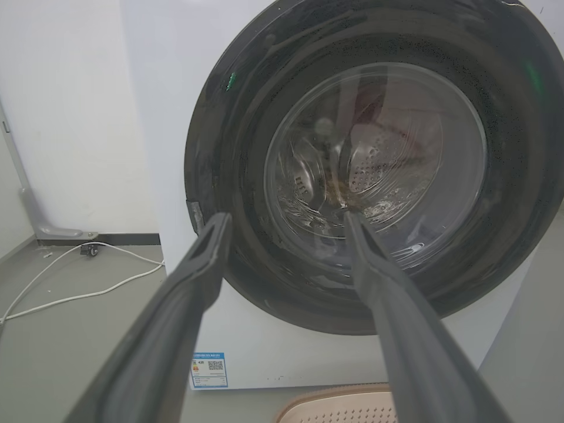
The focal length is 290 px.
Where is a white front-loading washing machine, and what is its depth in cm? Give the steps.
Location: (387, 107)
Endpoints: (155, 194), (563, 194)
Size in the image = 563 - 155 = 408 px
Real size ≈ 53.3 cm
Distance = focal length · real size / size in the image = 290 · 53.3 / 408 = 37.9 cm
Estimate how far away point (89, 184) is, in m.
1.014
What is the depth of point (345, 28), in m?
0.296
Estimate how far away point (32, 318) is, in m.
0.794
